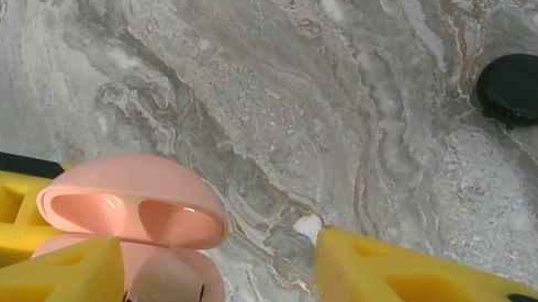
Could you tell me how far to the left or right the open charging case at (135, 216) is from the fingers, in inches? Approximately 0.8 in to the left.
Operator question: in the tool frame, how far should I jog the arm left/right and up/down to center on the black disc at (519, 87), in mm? It's 196 mm to the right and 42 mm down in the gripper's frame.
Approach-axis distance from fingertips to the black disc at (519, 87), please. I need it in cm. Close to 17.7 cm.
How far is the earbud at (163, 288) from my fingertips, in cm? Roughly 1.7 cm.
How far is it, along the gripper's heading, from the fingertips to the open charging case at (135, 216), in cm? I'd say 1.1 cm.
